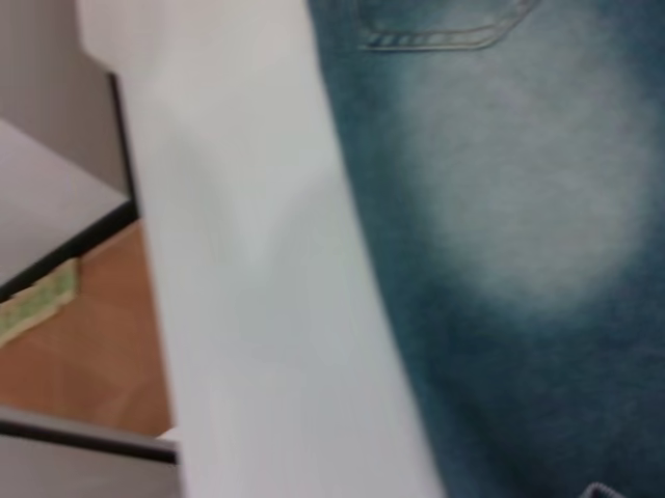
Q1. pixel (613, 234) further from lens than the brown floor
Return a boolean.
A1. false

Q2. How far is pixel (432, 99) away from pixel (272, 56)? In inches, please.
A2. 4 inches

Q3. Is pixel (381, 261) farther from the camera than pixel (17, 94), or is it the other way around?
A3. pixel (17, 94)

